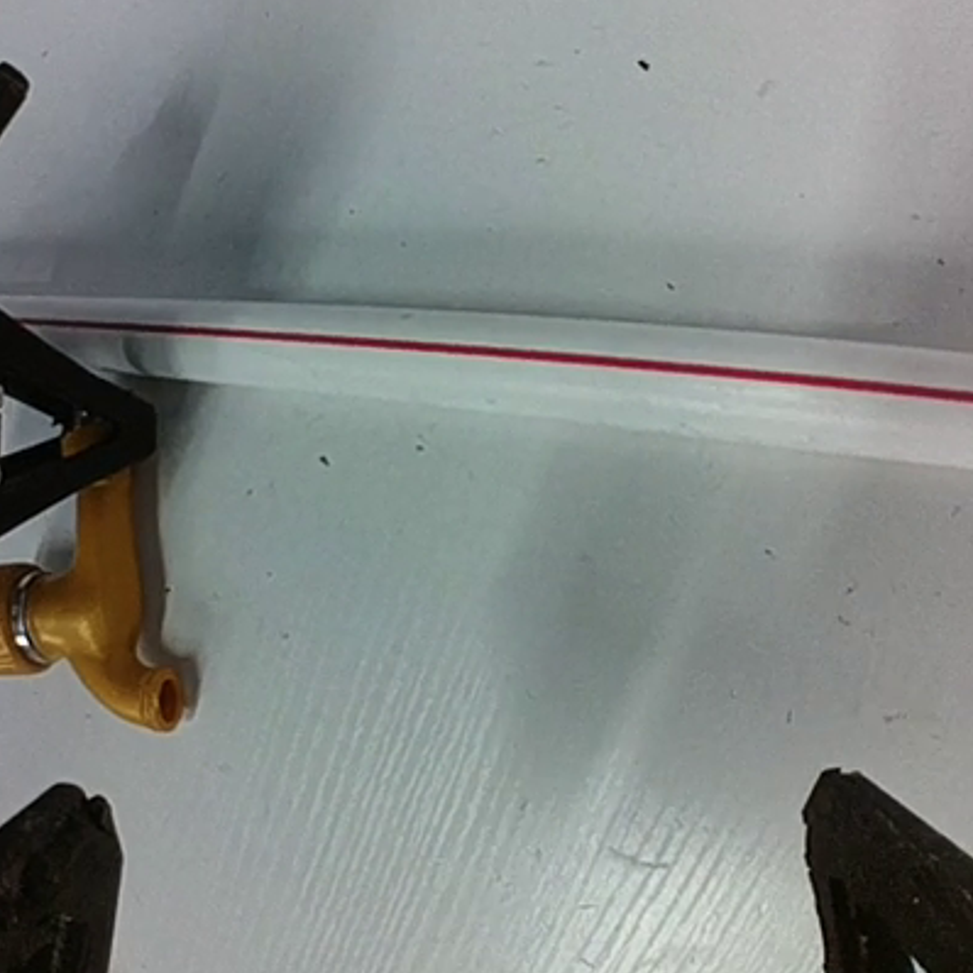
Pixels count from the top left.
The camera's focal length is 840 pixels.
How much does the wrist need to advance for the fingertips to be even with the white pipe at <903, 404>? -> 9.4 cm
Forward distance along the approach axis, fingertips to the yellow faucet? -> 12.4 cm
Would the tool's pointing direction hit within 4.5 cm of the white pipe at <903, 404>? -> No
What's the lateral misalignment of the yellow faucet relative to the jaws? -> 14.0 cm to the left
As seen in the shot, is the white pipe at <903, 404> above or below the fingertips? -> Above
